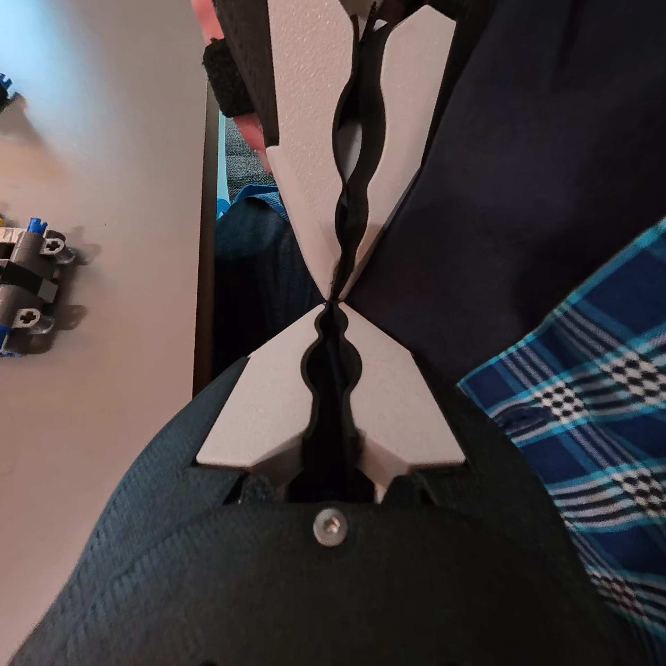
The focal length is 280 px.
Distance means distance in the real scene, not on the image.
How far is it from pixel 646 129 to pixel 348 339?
3.37 inches

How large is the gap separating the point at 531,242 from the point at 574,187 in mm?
13

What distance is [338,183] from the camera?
101 millimetres

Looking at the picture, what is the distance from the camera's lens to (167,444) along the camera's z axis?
67mm

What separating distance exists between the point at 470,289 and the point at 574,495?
0.053 metres

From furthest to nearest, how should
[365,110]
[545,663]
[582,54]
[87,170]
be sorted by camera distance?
[87,170] > [365,110] > [582,54] > [545,663]

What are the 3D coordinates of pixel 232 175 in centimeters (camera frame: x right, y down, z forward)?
(-37.5, -58.9, 104.5)

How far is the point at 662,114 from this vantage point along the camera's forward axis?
0.178 ft

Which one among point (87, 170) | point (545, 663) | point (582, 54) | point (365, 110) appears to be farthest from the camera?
point (87, 170)

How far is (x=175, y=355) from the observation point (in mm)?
122

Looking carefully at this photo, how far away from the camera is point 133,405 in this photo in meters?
0.113

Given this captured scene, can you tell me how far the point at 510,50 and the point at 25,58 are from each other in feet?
0.828

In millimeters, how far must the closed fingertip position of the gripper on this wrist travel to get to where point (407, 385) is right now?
78

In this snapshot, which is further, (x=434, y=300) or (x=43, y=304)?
(x=43, y=304)

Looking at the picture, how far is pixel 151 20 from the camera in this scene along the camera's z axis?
0.611 ft

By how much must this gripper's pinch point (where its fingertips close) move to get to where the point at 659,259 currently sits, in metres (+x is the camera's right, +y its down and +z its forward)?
(0.058, 0.002, -0.101)

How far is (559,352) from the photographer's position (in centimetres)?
6.2

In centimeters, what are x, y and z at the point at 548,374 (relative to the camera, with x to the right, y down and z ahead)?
(5.0, 0.9, 6.4)

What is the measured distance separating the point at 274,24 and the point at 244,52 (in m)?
0.011

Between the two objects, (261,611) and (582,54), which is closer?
(261,611)

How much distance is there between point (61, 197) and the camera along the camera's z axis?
137 mm

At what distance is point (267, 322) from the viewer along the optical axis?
15.0 centimetres

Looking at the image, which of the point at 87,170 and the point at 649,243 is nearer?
the point at 649,243

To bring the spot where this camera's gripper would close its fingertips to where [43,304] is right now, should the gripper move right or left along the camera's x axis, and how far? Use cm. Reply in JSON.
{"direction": "left", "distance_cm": 12.0}

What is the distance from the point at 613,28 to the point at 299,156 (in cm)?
7.9

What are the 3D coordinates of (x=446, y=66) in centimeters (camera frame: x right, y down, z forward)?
(3.8, -9.0, 9.4)

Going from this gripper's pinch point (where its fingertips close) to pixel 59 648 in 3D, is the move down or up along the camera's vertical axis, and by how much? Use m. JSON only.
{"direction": "down", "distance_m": 0.060}
